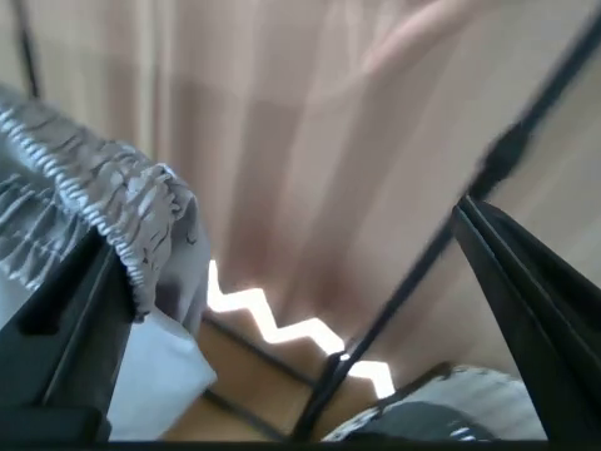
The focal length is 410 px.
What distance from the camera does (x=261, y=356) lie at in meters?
1.06

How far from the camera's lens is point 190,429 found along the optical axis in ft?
2.94

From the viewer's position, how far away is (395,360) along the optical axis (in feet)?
3.09

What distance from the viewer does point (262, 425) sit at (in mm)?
928

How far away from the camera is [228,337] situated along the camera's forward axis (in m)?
1.06

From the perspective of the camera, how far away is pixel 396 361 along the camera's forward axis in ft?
3.11

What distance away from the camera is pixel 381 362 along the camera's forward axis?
0.99 m

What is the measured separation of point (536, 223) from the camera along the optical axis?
1.993ft
